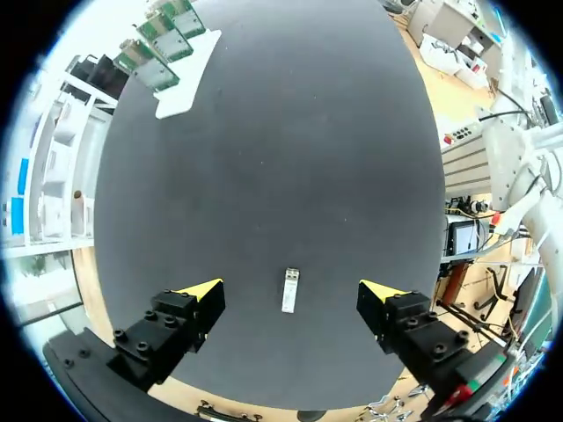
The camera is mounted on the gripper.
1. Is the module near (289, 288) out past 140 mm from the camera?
Yes.
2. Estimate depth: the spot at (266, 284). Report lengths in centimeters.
Approx. 21.1 cm.
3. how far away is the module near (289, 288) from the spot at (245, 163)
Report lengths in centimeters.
Approx. 15.9 cm.
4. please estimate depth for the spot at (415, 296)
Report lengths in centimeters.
Approx. 6.9 cm.
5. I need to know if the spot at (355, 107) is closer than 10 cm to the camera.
No.
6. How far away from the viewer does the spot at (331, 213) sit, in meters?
Approx. 0.208 m.
